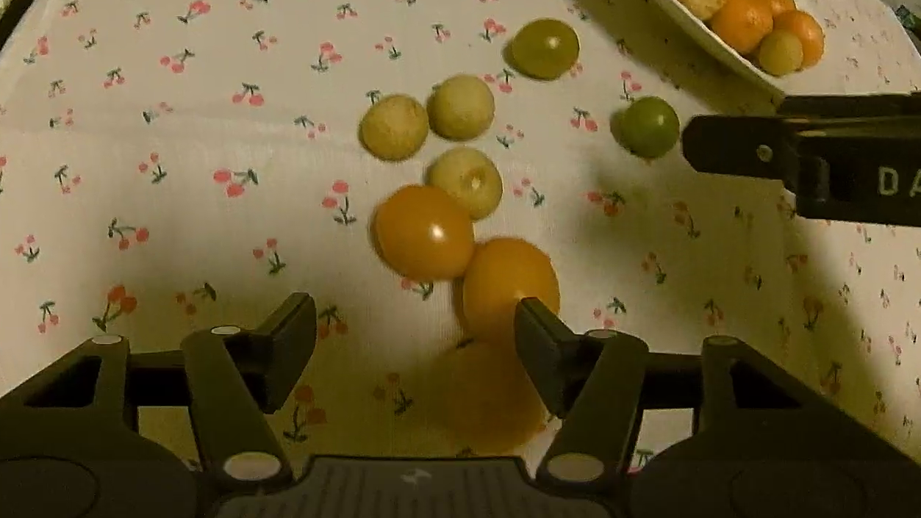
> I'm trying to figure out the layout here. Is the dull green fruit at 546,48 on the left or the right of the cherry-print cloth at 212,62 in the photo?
Right
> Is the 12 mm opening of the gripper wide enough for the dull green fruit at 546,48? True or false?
False
